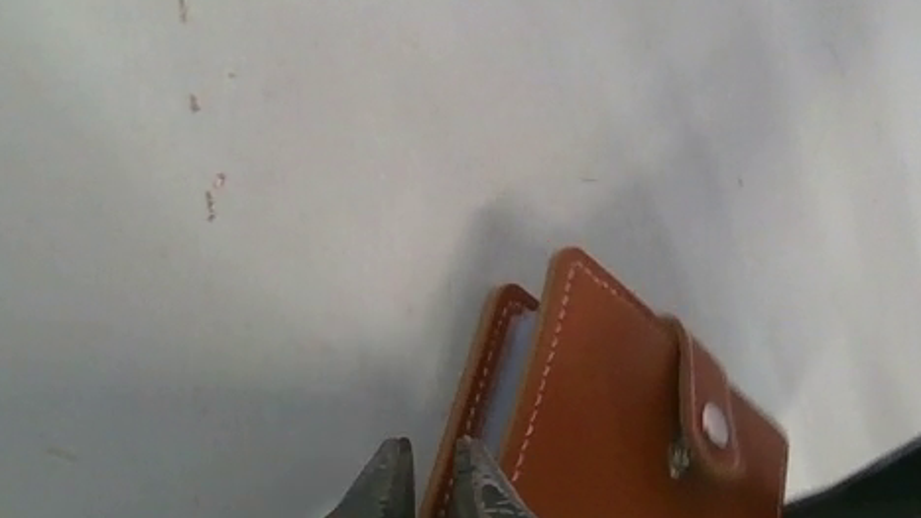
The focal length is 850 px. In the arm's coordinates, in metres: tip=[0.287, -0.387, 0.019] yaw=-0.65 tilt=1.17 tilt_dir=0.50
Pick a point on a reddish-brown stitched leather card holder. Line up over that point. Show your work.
Reddish-brown stitched leather card holder: pixel (636, 450)
Spot straight below the gripper: (389, 456)
Offset right in the image ≈ 0.049 m
Offset up in the image ≈ 0.001 m
Image right, in the arm's axes = (cos(yaw), sin(yaw)) = (cos(-0.65), sin(-0.65)) = (0.796, -0.605)
Image up, in the arm's axes = (-sin(yaw), cos(yaw)) = (0.605, 0.796)
Move = offset right * image right + offset up * image up = 0.049 * (0.796, -0.605) + 0.001 * (0.605, 0.796) = (0.040, -0.029) m
Goal = tip + move = (0.287, -0.387) + (0.040, -0.029) = (0.327, -0.416) m
Length of the move = sqrt(0.040^2 + (-0.029)^2) = 0.049 m
Already lined up (within 0.02 m)? 0.049 >= 0.02, so no
